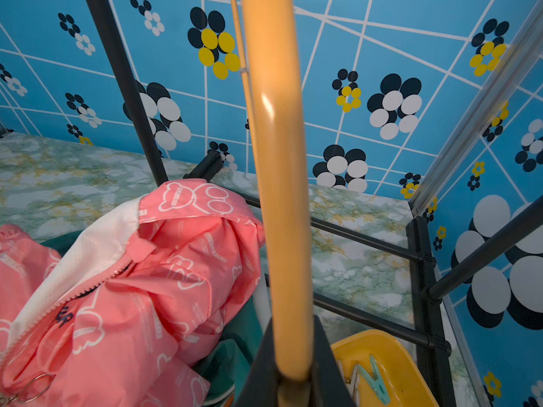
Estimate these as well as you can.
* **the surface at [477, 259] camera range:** 31 cm.
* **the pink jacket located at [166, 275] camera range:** 21 cm.
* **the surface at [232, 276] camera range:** 25 cm.
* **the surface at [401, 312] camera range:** 42 cm.
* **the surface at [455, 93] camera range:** 45 cm.
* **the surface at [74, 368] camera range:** 17 cm.
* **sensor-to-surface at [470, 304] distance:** 44 cm.
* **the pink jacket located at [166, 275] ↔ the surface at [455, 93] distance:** 60 cm.
